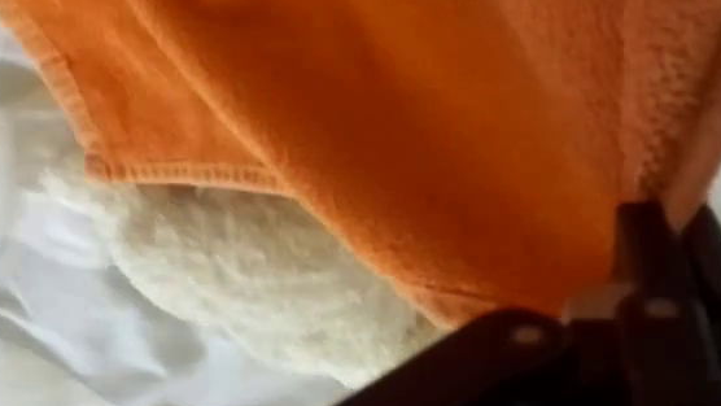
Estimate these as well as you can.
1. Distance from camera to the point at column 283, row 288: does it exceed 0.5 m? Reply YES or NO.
NO.
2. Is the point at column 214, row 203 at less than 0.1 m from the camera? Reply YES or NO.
NO.
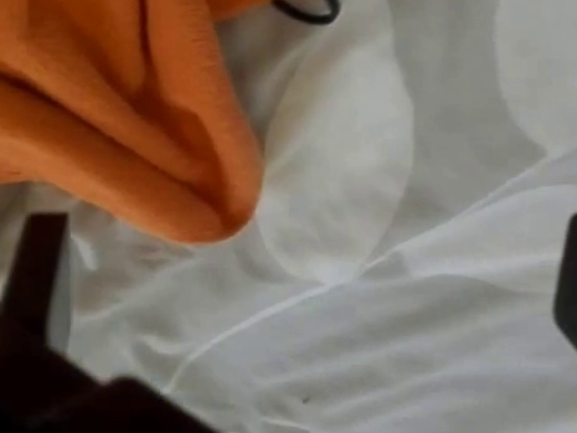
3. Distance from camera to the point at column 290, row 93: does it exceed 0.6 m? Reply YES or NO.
NO.
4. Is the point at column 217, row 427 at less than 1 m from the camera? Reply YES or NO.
YES.
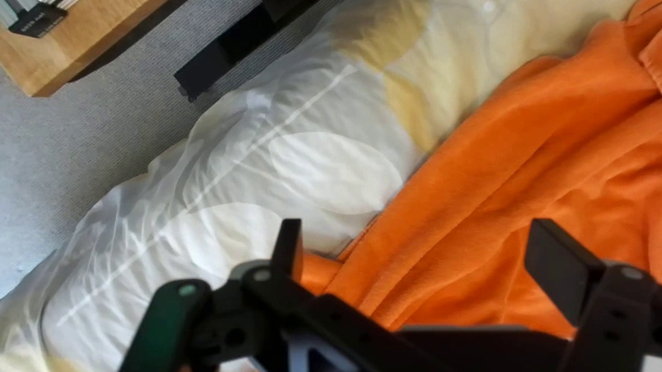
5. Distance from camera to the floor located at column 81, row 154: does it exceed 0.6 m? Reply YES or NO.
YES.
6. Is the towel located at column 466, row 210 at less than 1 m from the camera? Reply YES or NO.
YES.
